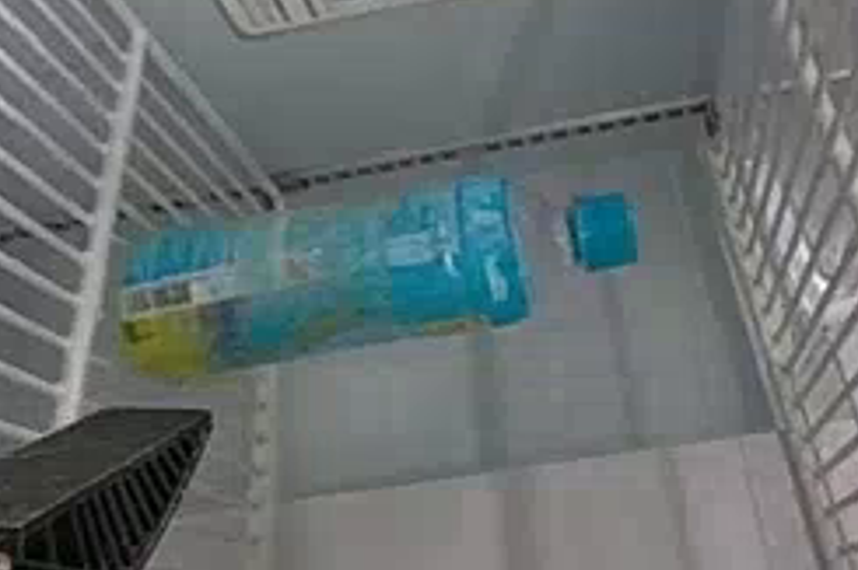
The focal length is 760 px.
**Can I get the width of the small blue cap located at <607, 232>?**
Approximately 0.025 m

**Range to the small blue cap located at <607, 232>?**
Approximately 0.290 m

